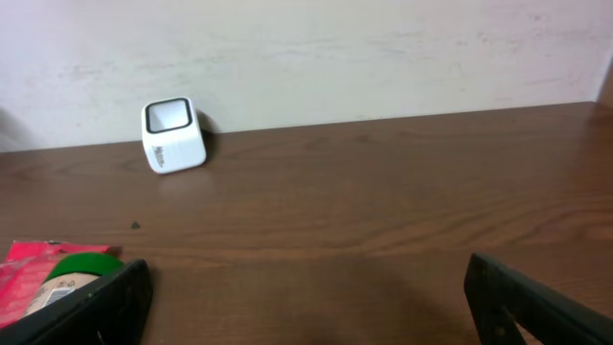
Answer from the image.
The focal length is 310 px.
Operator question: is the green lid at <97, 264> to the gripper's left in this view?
yes

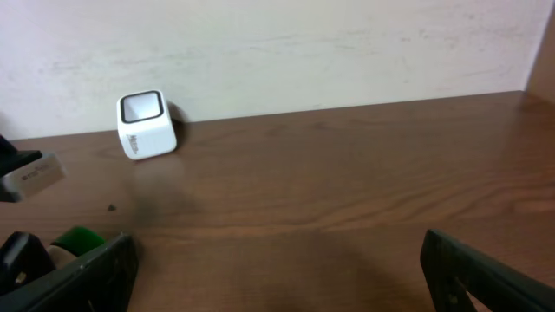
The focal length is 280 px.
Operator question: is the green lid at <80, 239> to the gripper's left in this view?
yes

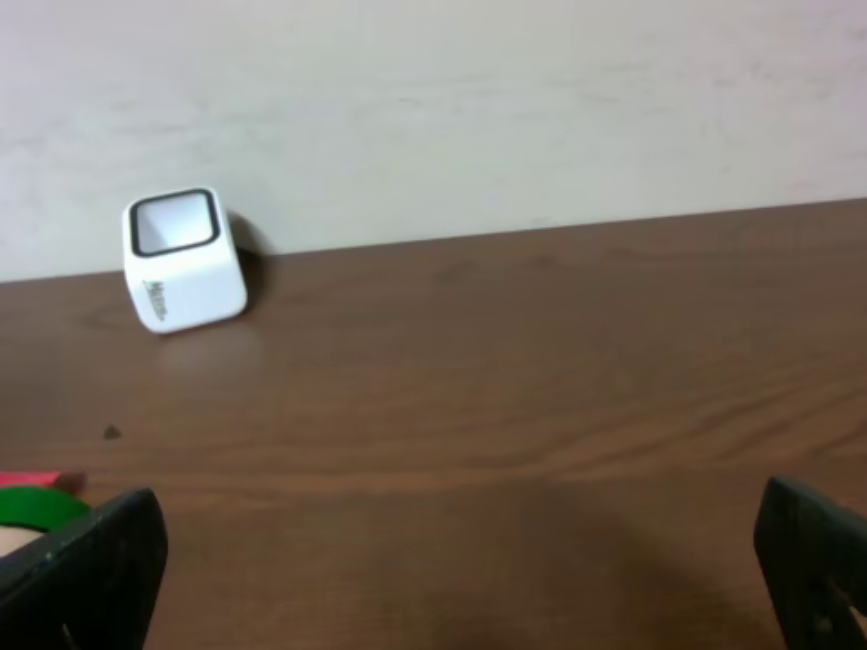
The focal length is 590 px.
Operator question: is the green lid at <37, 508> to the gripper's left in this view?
yes

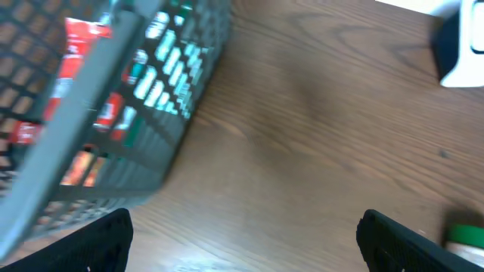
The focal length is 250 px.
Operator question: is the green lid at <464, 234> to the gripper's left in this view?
no

